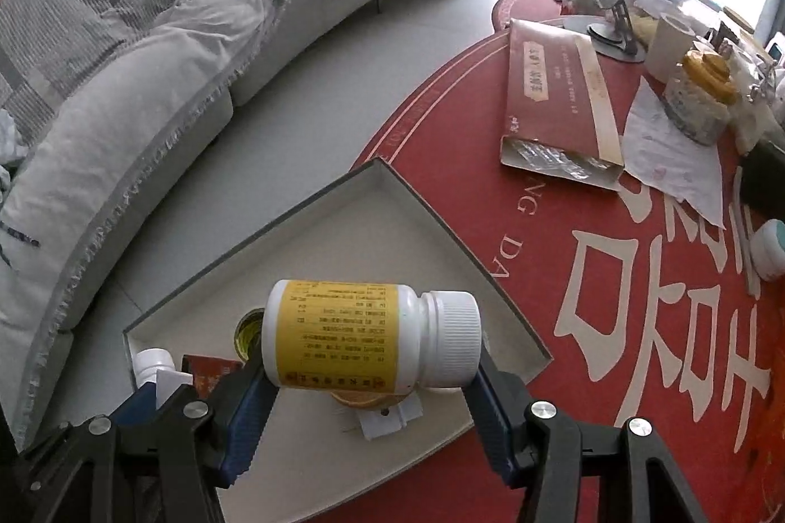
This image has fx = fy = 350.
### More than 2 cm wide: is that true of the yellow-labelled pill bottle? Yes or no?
yes

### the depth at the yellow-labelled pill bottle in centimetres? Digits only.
9.1

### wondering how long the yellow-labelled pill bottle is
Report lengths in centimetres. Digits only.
6.1

